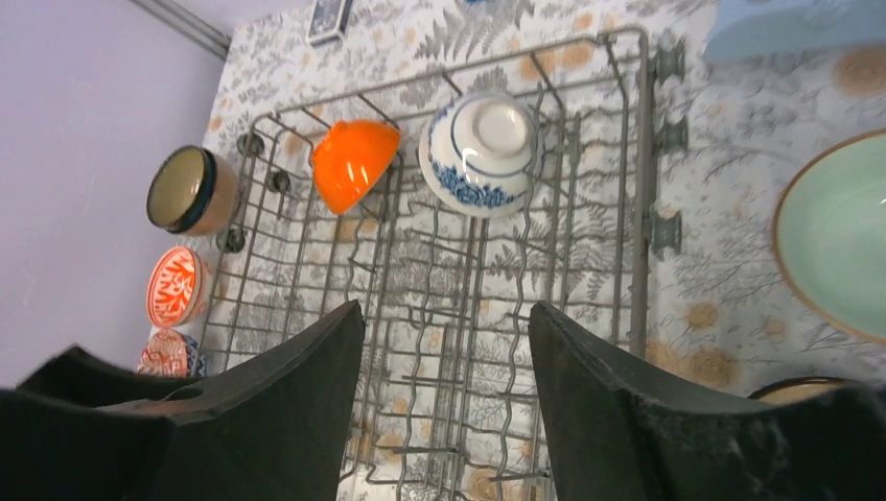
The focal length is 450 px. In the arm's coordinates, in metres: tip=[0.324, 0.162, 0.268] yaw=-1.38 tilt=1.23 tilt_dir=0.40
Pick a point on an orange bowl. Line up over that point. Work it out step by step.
Orange bowl: pixel (355, 151)
Spot straight below the gripper: (612, 360)
Offset right in the image: about -0.209 m
Offset up in the image: about 0.208 m
Image right, in the arm's axes = (cos(yaw), sin(yaw)) = (cos(-1.38), sin(-1.38)) = (0.190, -0.982)
Image up, in the arm's axes = (-sin(yaw), cos(yaw)) = (0.982, 0.190)
Move = offset right * image right + offset up * image up = -0.209 * (0.190, -0.982) + 0.208 * (0.982, 0.190) = (0.165, 0.245) m
Target = tip + move = (0.324, 0.162) + (0.165, 0.245) = (0.489, 0.407) m
Length of the move = sqrt(0.165^2 + 0.245^2) = 0.295 m
Lined up already (within 0.02 m)? 0.295 >= 0.02, so no
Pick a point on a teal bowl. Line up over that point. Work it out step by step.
Teal bowl: pixel (829, 240)
Spot straight below the gripper: (612, 360)
Offset right in the image: about 0.153 m
Offset up in the image: about 0.073 m
Image right, in the arm's axes = (cos(yaw), sin(yaw)) = (cos(-1.38), sin(-1.38)) = (0.190, -0.982)
Image up, in the arm's axes = (-sin(yaw), cos(yaw)) = (0.982, 0.190)
Move = offset right * image right + offset up * image up = 0.153 * (0.190, -0.982) + 0.073 * (0.982, 0.190) = (0.101, -0.136) m
Target = tip + move = (0.324, 0.162) + (0.101, -0.136) = (0.425, 0.026) m
Length of the move = sqrt(0.101^2 + (-0.136)^2) = 0.169 m
Lined up already (within 0.02 m)? 0.169 >= 0.02, so no
